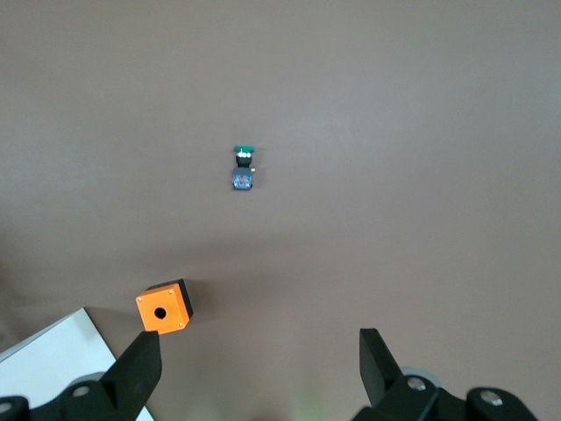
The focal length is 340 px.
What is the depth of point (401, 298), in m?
0.67
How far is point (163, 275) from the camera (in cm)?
67.0
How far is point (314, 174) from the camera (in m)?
0.65
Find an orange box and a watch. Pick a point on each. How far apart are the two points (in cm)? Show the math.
Orange box: pixel (165, 307), depth ≈ 61.0 cm
Watch: pixel (243, 168), depth ≈ 62.2 cm
Gap in the image plane ≈ 28.7 cm
Depth gap = 62.2 - 61.0 = 1.2 cm
Total distance = sqrt(gap in the image plane^2 + depth gap^2) = sqrt(28.7^2 + 1.2^2) = 28.7 cm
